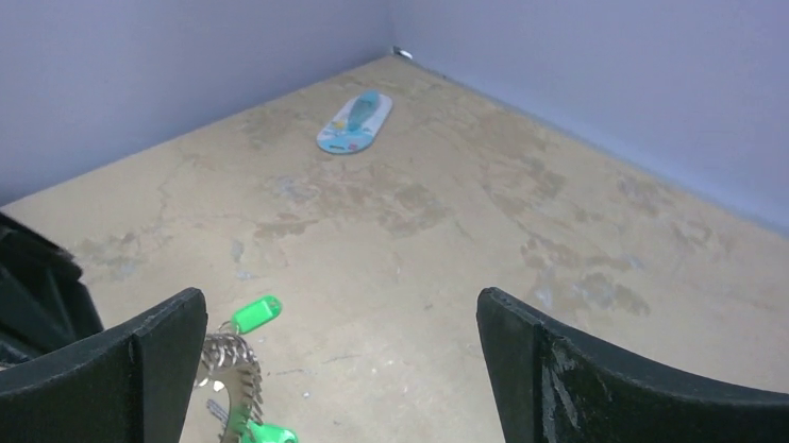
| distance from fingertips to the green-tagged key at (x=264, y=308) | 29.7 cm |
